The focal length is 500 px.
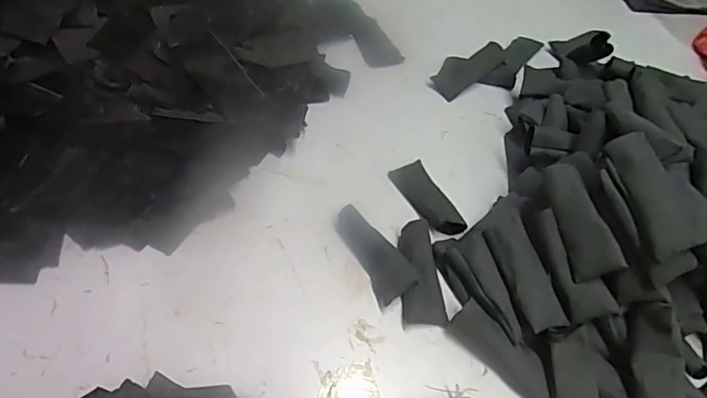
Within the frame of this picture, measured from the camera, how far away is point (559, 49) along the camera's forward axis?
2.512ft

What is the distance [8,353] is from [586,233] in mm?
499

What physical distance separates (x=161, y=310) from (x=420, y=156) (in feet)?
1.095

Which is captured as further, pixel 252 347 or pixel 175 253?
pixel 175 253

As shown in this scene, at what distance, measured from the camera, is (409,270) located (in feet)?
1.566

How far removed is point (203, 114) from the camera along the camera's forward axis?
1.762 feet

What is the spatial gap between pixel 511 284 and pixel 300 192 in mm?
240

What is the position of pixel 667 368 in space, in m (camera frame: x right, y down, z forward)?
(0.256, 0.138, 0.410)

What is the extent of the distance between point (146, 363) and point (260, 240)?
15.3 cm

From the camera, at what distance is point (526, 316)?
0.429m

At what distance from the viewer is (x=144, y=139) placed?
0.521 metres

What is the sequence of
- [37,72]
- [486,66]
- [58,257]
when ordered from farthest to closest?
[486,66], [37,72], [58,257]

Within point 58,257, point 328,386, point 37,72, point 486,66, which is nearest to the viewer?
point 328,386

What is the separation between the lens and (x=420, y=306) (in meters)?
0.470

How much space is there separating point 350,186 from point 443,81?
23.5cm

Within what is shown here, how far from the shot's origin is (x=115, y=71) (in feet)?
1.834

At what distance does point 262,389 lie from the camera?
0.416 metres

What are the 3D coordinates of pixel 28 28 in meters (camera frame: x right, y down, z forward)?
(-0.369, -0.194, 0.570)

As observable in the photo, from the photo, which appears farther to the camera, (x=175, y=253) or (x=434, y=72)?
(x=434, y=72)

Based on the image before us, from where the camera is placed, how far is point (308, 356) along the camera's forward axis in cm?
43.6

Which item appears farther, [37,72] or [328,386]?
[37,72]

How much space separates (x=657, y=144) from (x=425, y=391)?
29.3cm

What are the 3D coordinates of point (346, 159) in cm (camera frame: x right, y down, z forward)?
(-0.8, -4.7, 59.5)
